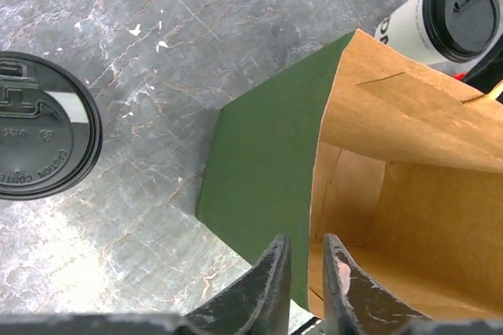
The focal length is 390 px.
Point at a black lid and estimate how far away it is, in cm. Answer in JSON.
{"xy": [9, 113], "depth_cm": 22.6}
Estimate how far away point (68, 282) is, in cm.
34.7
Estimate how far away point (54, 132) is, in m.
0.24
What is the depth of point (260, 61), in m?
0.41
